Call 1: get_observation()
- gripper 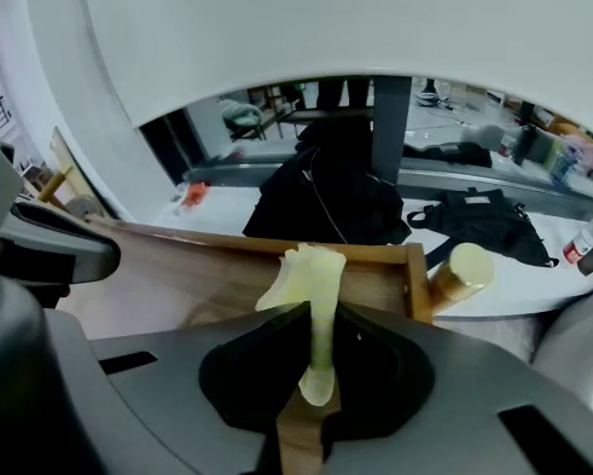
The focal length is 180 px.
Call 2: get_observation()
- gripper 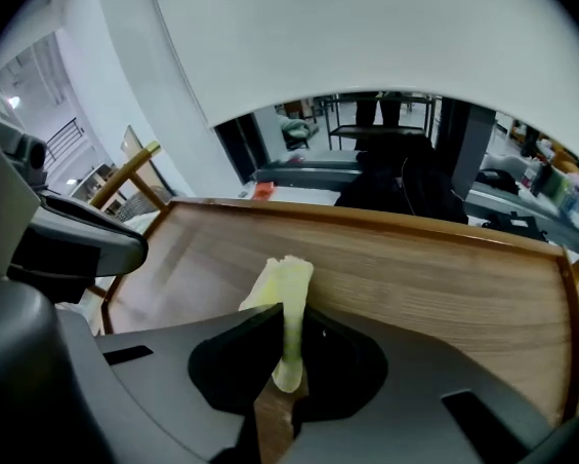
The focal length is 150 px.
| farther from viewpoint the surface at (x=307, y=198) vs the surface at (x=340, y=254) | the surface at (x=307, y=198) |
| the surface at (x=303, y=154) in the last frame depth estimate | 93.3 centimetres |
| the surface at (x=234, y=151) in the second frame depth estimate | 68.5 centimetres |
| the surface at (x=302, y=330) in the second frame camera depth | 9.3 centimetres |
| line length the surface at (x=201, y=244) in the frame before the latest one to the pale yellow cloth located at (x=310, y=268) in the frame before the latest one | 11.4 centimetres |
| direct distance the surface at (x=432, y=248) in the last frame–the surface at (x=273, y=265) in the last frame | 13.5 centimetres |
